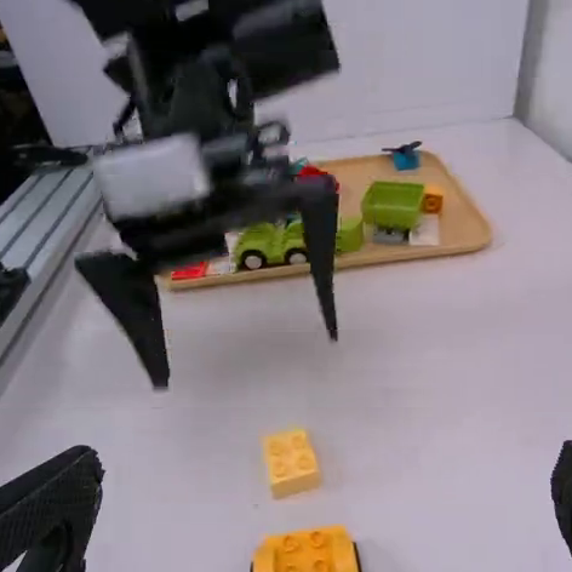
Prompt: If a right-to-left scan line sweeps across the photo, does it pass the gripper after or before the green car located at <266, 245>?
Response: Before.

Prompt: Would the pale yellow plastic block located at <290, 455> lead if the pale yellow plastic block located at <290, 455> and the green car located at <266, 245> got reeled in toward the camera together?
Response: Yes.

